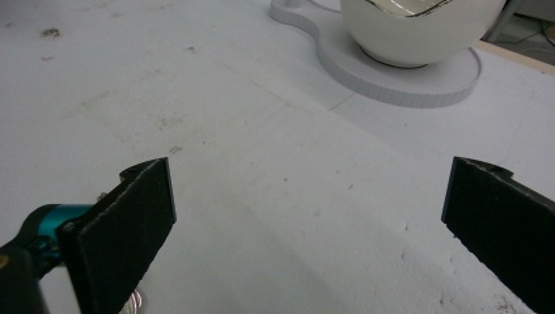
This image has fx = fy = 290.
Prompt: Say the depth of the bowl at (x=418, y=33). Reply in plain English.
Response: Estimated at 222 mm.

Prompt: Please determine whether the point at (x=427, y=90) is closer to the camera than the point at (x=107, y=152). Return a boolean.
Response: False

Prompt: the point at (x=127, y=30) further than 200 mm from cam
Return a boolean.
Response: True

